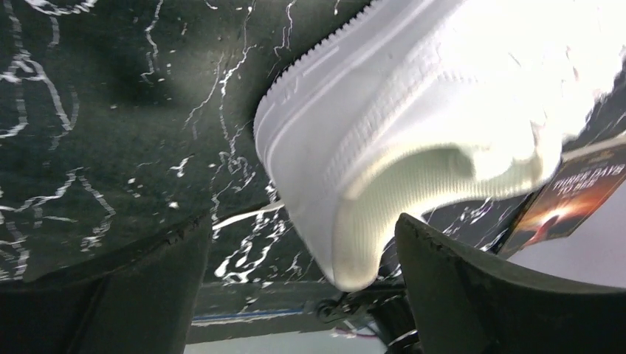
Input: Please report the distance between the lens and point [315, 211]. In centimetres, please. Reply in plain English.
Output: The camera sees point [315, 211] at a depth of 14.7 centimetres.
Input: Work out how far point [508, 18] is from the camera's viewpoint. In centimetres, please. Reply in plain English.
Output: The camera sees point [508, 18] at a depth of 15.0 centimetres.
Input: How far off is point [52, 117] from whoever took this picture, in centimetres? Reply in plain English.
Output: Point [52, 117] has a depth from the camera of 16.2 centimetres.
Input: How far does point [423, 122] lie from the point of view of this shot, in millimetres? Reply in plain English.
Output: The distance from the camera to point [423, 122] is 131 millimetres.
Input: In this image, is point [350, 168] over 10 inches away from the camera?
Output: No
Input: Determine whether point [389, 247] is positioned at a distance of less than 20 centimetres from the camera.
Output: No
